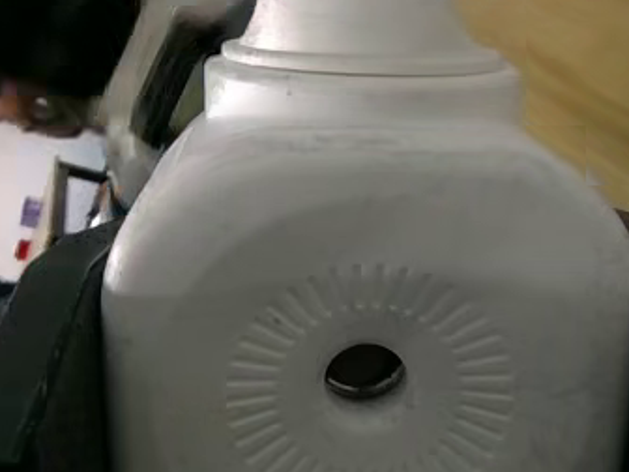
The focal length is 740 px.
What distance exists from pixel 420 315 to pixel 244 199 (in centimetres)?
2.1

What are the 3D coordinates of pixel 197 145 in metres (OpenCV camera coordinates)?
(-0.012, -0.009, 0.076)

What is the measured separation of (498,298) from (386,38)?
1.13 inches

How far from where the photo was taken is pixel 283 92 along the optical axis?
2.95 inches

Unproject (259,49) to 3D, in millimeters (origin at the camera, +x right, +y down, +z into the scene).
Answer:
(-6, -20, 79)

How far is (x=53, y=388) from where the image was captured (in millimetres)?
64

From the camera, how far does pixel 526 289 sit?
0.241 ft

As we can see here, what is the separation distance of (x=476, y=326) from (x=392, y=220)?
0.014m

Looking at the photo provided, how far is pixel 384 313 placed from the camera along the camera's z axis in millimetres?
75

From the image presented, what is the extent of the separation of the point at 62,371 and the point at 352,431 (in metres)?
0.031

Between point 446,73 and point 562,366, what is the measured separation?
32 millimetres

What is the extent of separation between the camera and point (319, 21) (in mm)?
75

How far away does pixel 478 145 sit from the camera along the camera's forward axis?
72mm

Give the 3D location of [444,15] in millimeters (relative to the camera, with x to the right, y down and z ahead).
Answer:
(14, -24, 78)

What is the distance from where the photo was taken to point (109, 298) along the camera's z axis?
75 mm

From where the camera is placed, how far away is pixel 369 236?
72 mm

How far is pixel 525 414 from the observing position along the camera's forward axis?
78mm
